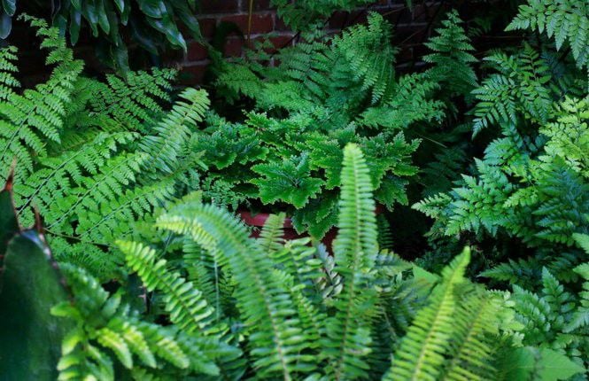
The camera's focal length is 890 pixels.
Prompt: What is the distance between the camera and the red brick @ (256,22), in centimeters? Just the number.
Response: 336.6

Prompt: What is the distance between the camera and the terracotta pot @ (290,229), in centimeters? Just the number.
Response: 250.9

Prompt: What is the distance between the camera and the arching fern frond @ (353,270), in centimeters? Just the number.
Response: 158.9

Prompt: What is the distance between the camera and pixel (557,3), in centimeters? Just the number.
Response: 273.3

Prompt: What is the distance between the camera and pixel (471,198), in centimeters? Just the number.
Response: 246.8

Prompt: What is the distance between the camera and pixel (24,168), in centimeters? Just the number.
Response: 210.2

